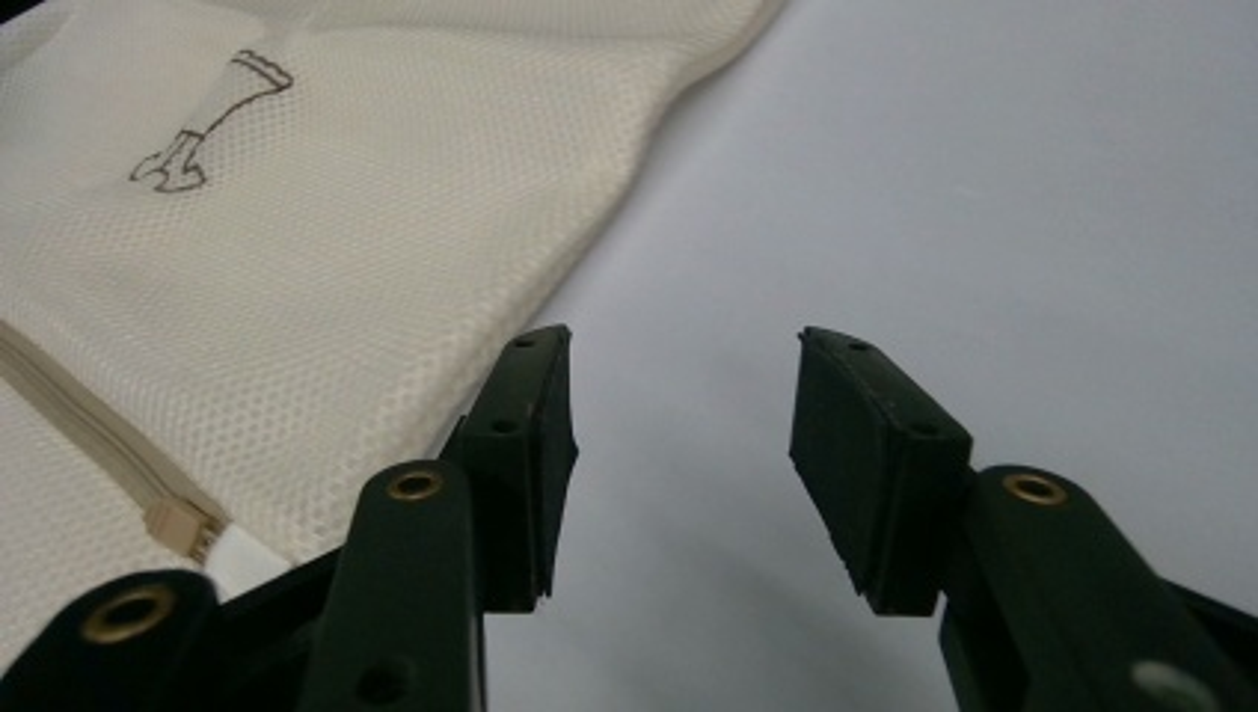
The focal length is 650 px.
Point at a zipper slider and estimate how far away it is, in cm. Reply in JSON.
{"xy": [185, 529], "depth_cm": 16.2}
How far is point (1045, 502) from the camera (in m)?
0.068
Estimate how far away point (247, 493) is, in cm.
16.2
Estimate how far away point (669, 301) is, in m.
0.178
